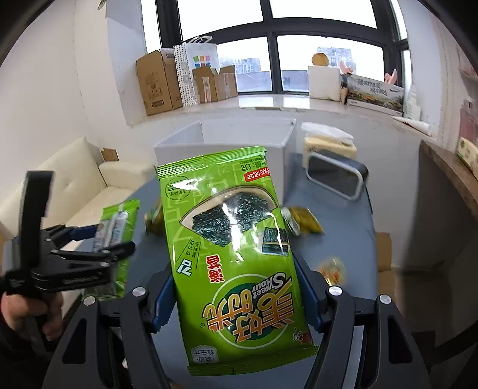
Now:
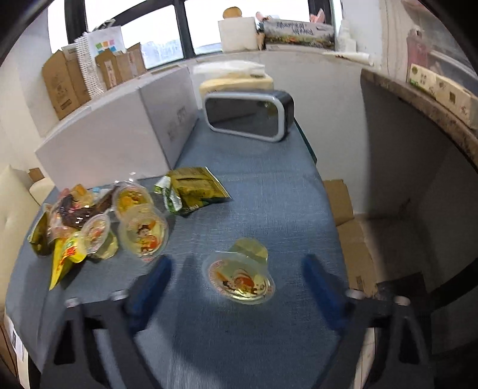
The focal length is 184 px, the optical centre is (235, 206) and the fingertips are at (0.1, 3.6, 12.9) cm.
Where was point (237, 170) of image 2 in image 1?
[326, 215]
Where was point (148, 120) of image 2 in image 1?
[282, 168]
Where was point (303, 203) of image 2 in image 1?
[362, 246]
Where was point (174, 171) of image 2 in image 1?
[291, 206]
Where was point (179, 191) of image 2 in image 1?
[299, 222]
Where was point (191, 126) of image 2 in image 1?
[293, 169]
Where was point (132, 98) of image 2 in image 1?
[275, 151]
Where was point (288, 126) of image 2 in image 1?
[362, 191]
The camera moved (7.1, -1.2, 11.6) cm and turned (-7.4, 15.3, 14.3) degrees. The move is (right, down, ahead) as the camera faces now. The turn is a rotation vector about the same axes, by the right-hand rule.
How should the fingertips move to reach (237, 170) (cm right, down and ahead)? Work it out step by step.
Same point in image 1: (326, 215)
Lens distortion: too large to triangulate
Estimated depth ≈ 21.3 cm
Right of the camera = (x - centre x) · depth / focal length = (237 - 235) · 21.3 / 184 = 0.2 cm
Down from the camera = (y - centre y) · depth / focal length = (170 - 206) · 21.3 / 184 = -4.2 cm
Offset = (right, down, depth) - fingertips = (0.2, -4.2, 21.3) - (0.1, 3.6, 12.9) = (0.1, -7.8, 8.4) cm
If I closed now, would that point be between the fingertips? no
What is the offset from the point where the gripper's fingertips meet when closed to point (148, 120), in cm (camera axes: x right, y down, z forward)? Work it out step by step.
Same point in image 1: (282, 168)
Lens distortion: too large to triangulate
Estimated depth ≈ 16.6 cm
Right of the camera ≈ -9.5 cm
Down from the camera ≈ -9.3 cm
Offset = (right, down, depth) - fingertips = (-9.5, -9.3, 16.6) - (0.1, 3.6, 12.9) = (-9.6, -12.9, 3.7) cm
If I closed now, would that point be between the fingertips? no
